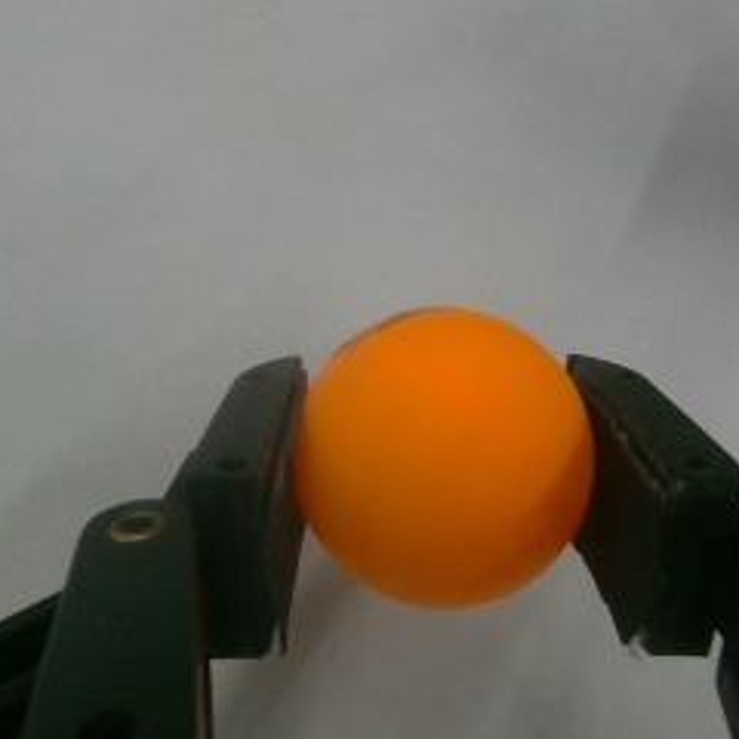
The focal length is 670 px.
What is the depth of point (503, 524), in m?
0.069
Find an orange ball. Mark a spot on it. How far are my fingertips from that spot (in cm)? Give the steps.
Where the fingertips would meet: pixel (426, 414), depth ≈ 11.4 cm
Orange ball: pixel (444, 454), depth ≈ 6.9 cm
Ahead = object depth - fingertip depth = 6.9 - 11.4 = -4.5 cm
Right of the fingertips ≈ -0.2 cm
Down from the fingertips ≈ 0.1 cm
Distance = sqrt(ahead^2 + right^2 + down^2) = sqrt((-4.5)^2 + (-0.2)^2 + 0.1^2) = 4.5 cm
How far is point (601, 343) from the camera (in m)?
0.177
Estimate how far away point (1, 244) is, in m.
0.153
